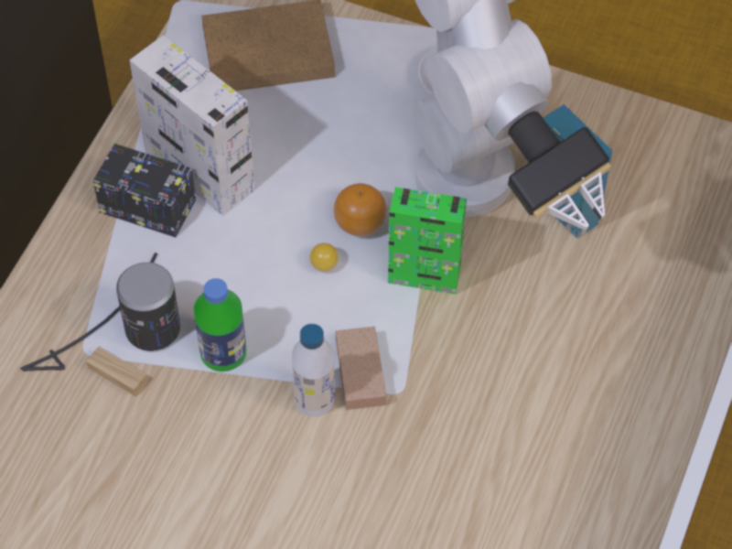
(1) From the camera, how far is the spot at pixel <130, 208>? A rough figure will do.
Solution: roughly 2.4 metres
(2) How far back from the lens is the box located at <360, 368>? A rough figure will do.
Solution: roughly 2.3 metres
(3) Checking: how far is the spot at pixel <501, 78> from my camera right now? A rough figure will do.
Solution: roughly 2.2 metres
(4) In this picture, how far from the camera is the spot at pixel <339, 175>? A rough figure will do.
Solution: roughly 2.5 metres
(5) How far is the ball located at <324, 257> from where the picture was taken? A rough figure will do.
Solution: roughly 2.4 metres
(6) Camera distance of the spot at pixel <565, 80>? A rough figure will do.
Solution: roughly 2.6 metres
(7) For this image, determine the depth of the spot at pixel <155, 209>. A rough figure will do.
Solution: roughly 2.4 metres
